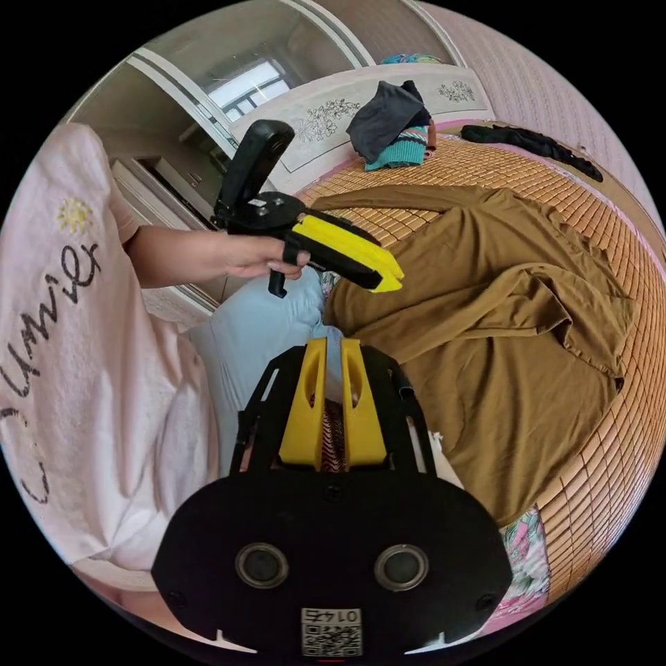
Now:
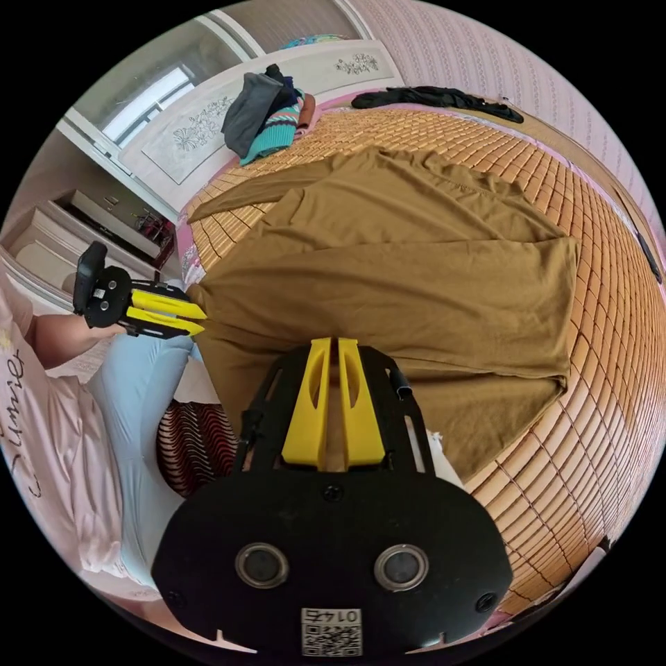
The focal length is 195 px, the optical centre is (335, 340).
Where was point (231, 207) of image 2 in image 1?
[376, 205]
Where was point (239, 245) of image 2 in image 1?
[404, 244]
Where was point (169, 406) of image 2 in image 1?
hidden
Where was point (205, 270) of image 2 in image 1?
hidden
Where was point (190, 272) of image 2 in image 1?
hidden
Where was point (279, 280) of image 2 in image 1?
[466, 280]
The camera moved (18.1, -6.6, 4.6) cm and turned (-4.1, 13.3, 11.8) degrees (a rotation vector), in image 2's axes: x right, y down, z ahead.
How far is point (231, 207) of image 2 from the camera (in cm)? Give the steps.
In image 1: (376, 205)
Lens distortion: too large to triangulate
Depth by eye ≈ 37.1 cm
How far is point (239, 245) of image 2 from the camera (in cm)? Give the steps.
In image 1: (404, 244)
Lens distortion: too large to triangulate
Depth by eye ≈ 29.2 cm
